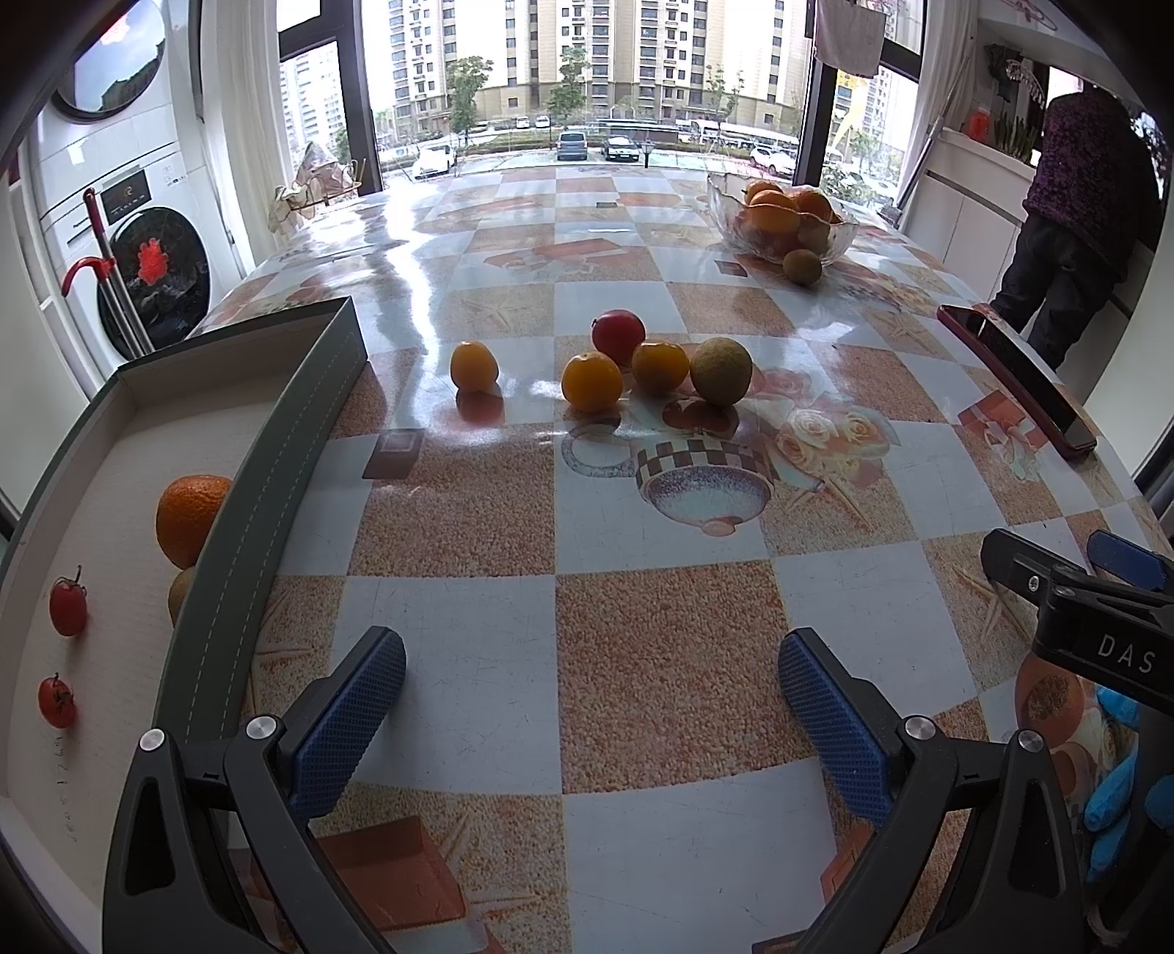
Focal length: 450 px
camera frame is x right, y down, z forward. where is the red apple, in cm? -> 1.1, -7.1, 18.1
